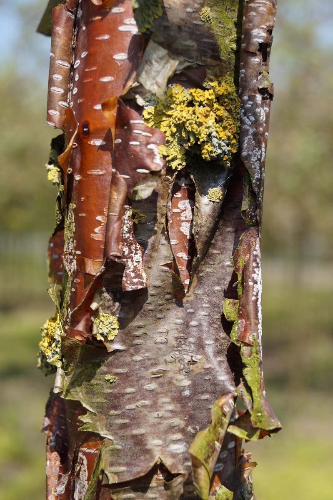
Checking: how far is pixel (209, 80) from my camera right now? Answer in a sentence. The estimated depth of pixel (209, 80) from the camera is 0.357 m.
What's the 3D distance pixel (219, 91) to the green lichen crust at (198, 121)? Answer in a sentence. In the real scene, pixel (219, 91) and the green lichen crust at (198, 121) are separated by 0.022 m, point to point.
What is the distance between the camera and pixel (171, 86)? Answer in a sentence. The camera is separated from pixel (171, 86) by 0.348 m.
